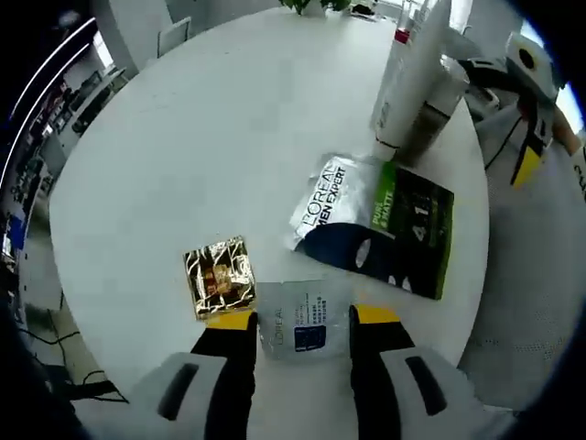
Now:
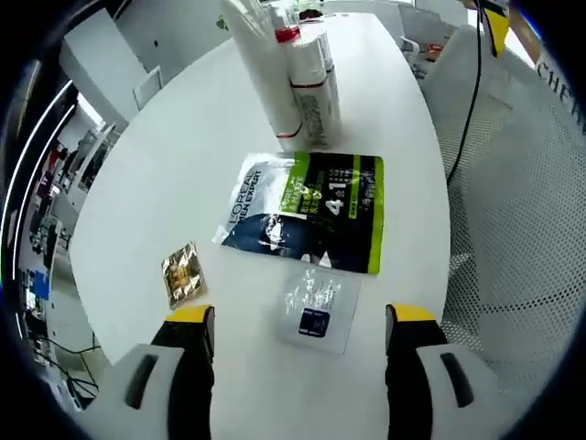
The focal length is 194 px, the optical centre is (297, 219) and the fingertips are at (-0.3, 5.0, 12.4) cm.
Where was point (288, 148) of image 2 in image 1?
[376, 155]
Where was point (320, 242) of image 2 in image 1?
[401, 265]
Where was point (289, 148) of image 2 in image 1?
[377, 155]
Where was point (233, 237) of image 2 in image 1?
[310, 244]
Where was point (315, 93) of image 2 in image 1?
[441, 121]
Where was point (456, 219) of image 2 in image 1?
[489, 262]
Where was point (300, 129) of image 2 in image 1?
[404, 144]
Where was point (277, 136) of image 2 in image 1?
[381, 141]
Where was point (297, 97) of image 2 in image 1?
[420, 116]
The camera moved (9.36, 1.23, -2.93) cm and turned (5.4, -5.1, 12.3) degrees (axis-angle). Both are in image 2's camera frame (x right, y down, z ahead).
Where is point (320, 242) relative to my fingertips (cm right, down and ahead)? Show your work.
In image 1: (401, 265)
Lens distortion: too large to triangulate
Estimated depth ≈ 16.3 cm
Right of the camera = (x − centre x) × depth / focal length = (320 − 297) × 16.3 / 194 = 1.9 cm
Down from the camera = (y − centre y) × depth / focal length = (242 − 219) × 16.3 / 194 = 1.9 cm
From the fingertips = (right, down, depth) − fingertips = (1.9, 1.9, 16.3) − (-0.3, 5.0, 12.4) = (2.2, -3.1, 3.9) cm
Would the fingertips close on that exact spot? no
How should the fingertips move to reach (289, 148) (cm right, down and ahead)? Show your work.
In image 1: (377, 155)
Lens distortion: too large to triangulate
Estimated depth ≈ 20.2 cm
Right of the camera ≈ -0.8 cm
Down from the camera ≈ -7.7 cm
From the fingertips = (right, down, depth) − fingertips = (-0.8, -7.7, 20.2) − (-0.3, 5.0, 12.4) = (-0.5, -12.7, 7.8) cm
Would the fingertips close on that exact spot? no
